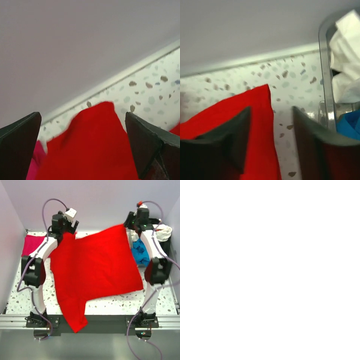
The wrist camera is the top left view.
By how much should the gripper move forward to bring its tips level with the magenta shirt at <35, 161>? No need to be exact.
2 centimetres
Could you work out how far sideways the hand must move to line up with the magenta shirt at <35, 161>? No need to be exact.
left: 12 centimetres
